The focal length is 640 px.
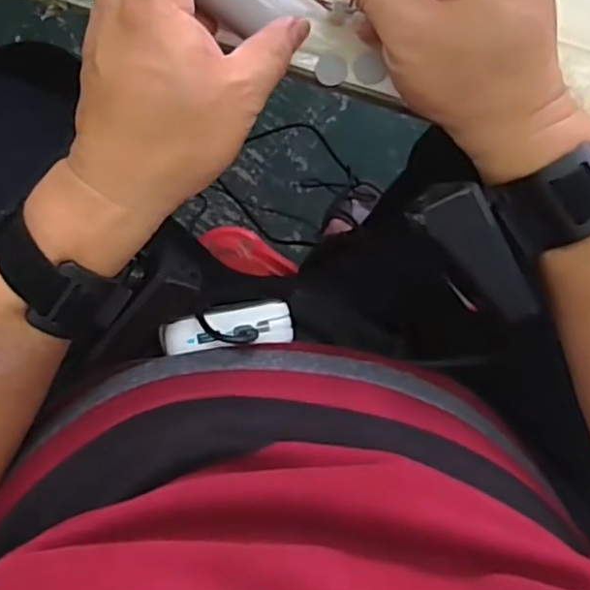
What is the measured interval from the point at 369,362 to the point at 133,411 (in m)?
0.125

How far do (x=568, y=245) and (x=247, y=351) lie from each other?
0.158m

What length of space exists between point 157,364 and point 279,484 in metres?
0.102

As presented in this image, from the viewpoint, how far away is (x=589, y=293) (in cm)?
30.9

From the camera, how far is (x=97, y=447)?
29.0cm

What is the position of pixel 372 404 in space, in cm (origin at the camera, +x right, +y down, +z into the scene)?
(3.2, 4.7, 31.9)

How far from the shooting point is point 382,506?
0.858 feet

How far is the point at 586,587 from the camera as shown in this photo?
0.851 feet

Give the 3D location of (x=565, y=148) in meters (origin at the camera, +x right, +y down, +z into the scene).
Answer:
(0.116, -0.068, 0.297)

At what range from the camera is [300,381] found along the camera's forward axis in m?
0.322

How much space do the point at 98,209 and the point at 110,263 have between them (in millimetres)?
27

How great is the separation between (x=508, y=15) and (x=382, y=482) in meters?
0.194

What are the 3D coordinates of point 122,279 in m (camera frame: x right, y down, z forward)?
(-0.086, -0.009, 0.306)

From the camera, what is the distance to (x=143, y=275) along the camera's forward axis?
1.026 ft

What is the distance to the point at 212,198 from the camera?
108.5 centimetres

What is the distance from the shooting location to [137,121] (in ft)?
0.835

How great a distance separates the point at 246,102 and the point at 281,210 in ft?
2.665

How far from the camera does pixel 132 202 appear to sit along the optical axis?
0.268 meters
